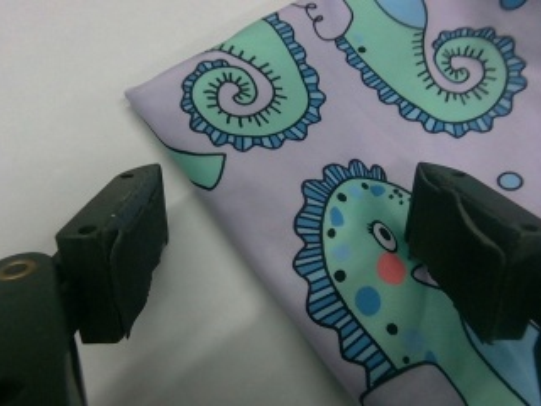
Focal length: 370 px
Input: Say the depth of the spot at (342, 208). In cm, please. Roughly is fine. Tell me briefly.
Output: The distance between the lens and the spot at (342, 208) is 10 cm.
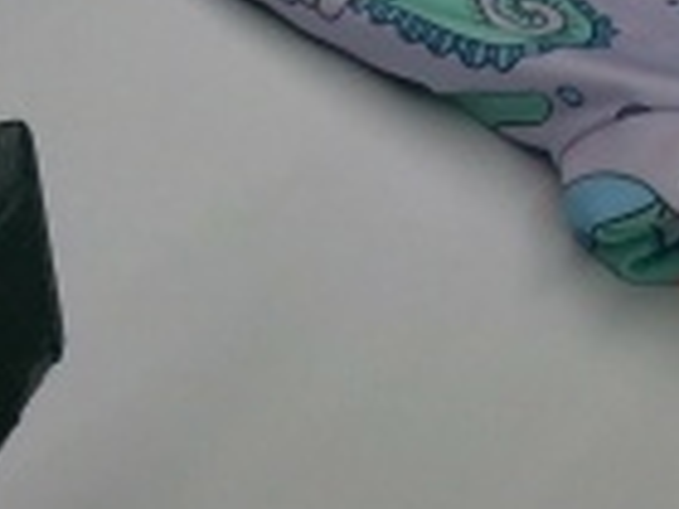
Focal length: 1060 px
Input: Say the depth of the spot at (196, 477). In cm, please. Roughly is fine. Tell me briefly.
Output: The distance between the lens and the spot at (196, 477) is 18 cm.
